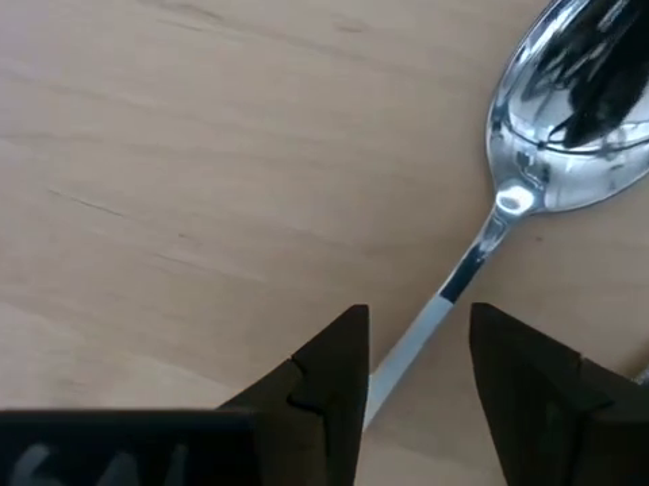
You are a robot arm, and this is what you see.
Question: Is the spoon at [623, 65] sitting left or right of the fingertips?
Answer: Right for the spoon at [623, 65].

